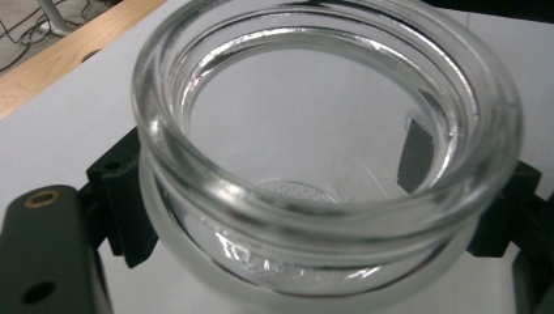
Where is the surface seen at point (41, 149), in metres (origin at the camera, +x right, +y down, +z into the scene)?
(-0.202, -0.006, 0.241)

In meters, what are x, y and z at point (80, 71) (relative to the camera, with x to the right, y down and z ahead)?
(-0.214, -0.093, 0.307)

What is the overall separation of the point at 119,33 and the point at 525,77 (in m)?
0.495

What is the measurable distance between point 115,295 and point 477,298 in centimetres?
21.4

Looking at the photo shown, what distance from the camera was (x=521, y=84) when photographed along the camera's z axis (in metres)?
0.292

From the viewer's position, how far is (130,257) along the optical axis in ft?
0.261

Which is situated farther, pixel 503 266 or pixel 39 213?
pixel 503 266

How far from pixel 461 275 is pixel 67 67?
439 millimetres

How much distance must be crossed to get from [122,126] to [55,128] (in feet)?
0.200

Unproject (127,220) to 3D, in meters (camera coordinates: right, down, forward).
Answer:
(-0.040, 0.017, 0.076)

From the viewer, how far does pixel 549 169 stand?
0.743 feet

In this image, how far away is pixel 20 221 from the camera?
60mm

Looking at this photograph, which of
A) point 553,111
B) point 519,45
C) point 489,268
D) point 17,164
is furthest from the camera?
point 519,45

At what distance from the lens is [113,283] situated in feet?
0.574

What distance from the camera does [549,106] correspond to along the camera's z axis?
272mm

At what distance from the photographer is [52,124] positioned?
0.258 metres

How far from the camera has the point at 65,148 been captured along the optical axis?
0.242 m

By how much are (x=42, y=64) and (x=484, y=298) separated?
48.0 centimetres

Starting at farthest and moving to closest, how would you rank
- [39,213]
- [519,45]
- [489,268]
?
1. [519,45]
2. [489,268]
3. [39,213]

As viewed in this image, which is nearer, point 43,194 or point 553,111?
point 43,194

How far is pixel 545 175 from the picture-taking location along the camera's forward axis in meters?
0.223

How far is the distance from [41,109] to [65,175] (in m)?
0.097

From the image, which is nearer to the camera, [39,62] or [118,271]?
[118,271]
